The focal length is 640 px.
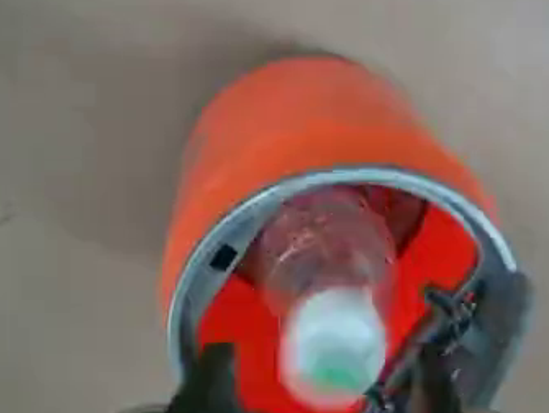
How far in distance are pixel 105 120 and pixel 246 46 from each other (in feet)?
0.361

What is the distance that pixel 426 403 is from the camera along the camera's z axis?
0.399 feet

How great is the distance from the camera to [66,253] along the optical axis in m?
0.494

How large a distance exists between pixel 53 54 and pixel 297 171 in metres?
0.253

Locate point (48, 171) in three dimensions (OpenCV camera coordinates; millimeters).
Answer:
(-156, -26, 469)

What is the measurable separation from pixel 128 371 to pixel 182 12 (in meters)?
0.286

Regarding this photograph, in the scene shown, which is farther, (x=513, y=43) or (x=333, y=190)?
(x=513, y=43)

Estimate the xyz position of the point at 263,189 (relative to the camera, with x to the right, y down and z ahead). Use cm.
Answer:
(-0.4, -0.7, 25.6)

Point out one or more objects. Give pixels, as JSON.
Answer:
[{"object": "water bottle", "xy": [326, 258]}]

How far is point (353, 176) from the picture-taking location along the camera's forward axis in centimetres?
25.3

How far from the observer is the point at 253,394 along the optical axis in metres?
0.304

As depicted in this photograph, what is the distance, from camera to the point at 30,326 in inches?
20.28

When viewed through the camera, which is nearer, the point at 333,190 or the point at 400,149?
the point at 400,149

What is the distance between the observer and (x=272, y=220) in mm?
281

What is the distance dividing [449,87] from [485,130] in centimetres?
4.6

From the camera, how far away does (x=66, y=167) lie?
0.468 metres

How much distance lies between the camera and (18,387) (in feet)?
1.754

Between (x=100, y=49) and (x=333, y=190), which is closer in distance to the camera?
(x=333, y=190)
